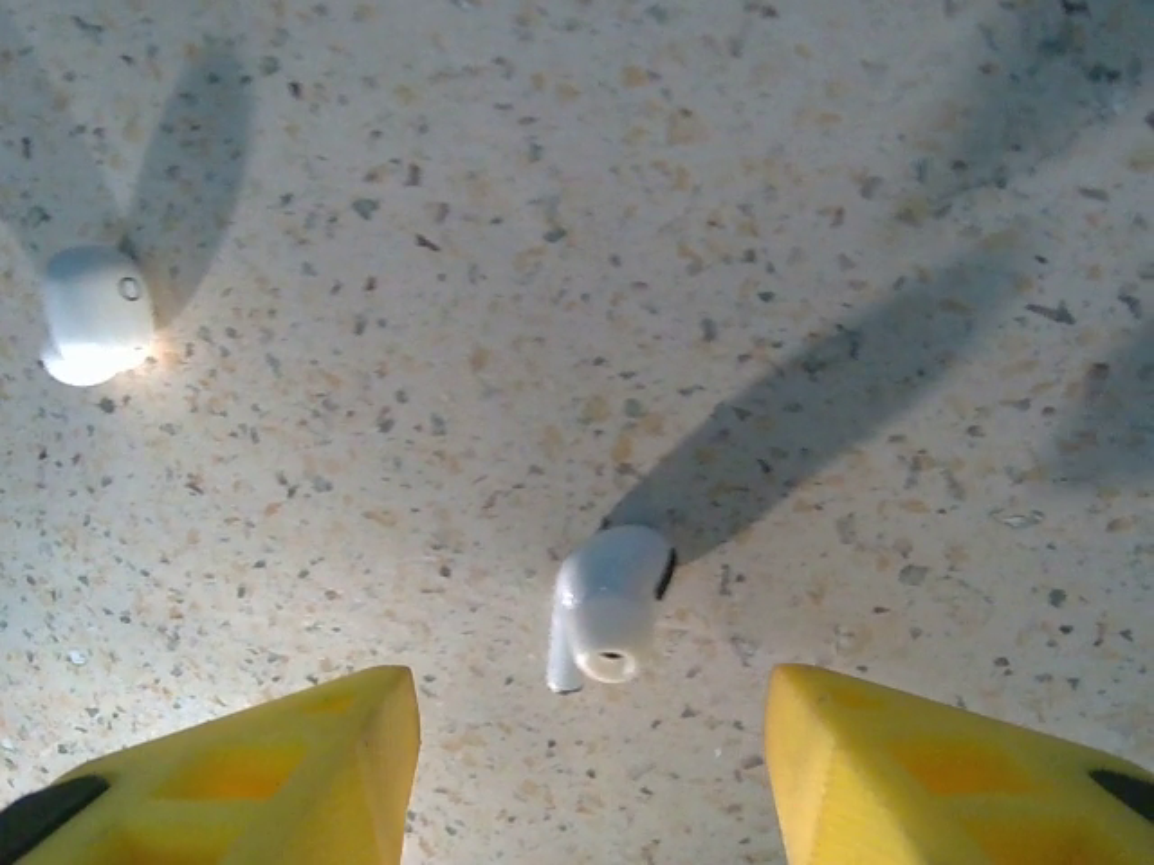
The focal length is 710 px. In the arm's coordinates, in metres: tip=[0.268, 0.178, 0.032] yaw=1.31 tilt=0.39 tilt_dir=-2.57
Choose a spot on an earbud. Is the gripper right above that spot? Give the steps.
Earbud: at (98, 301)
Spot straight below the gripper: (612, 660)
Error right in the picture ≈ -0.088 m
Error up in the picture ≈ 0.053 m
Picture right, in the arm's axes = (cos(yaw), sin(yaw)) = (cos(1.31), sin(1.31)) = (0.258, 0.966)
Picture up, in the arm's axes = (-sin(yaw), cos(yaw)) = (-0.966, 0.258)
Move = error right × picture right + error up × picture up = -0.088 × (0.258, 0.966) + 0.053 × (-0.966, 0.258) = (-0.074, -0.071) m
New position = tip + move = (0.268, 0.178) + (-0.074, -0.071) = (0.194, 0.107) m
Distance to move = √((-0.074)² + (-0.071)²) = 0.103 m
Lined up (within 0.02 m)? 0.103 ≥ 0.02, so no
